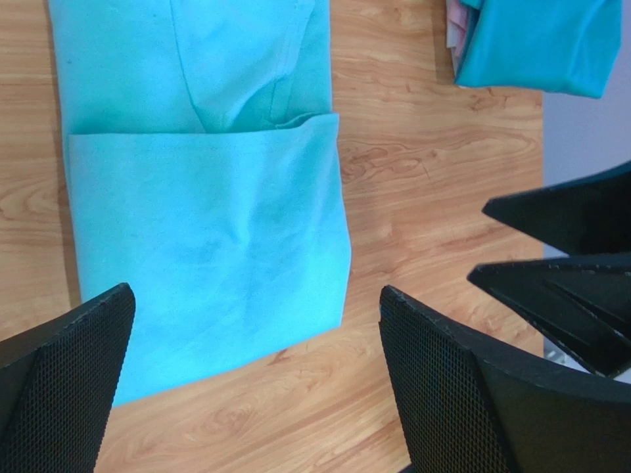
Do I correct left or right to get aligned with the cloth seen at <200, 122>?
Left.
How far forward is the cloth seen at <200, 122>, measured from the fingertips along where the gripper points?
~19.0 cm.
